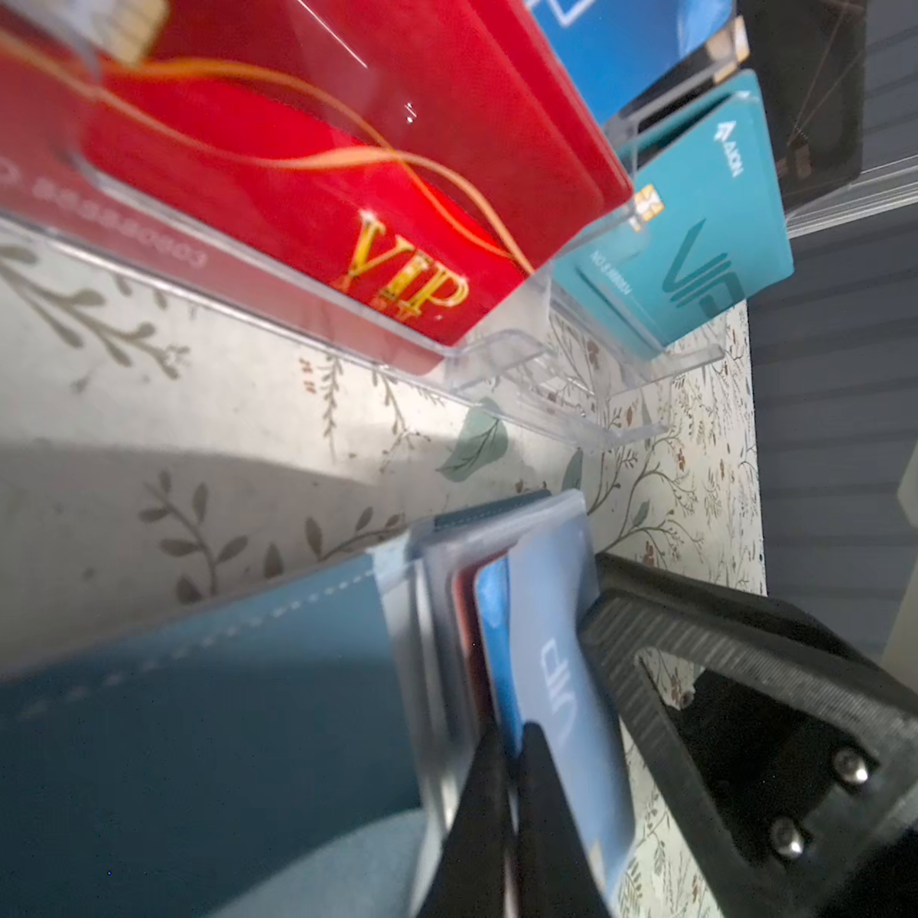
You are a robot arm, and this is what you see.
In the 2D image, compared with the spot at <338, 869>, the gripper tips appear higher.
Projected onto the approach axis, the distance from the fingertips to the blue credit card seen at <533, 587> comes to 3 cm.
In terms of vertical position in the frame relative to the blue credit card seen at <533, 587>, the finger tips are further down.
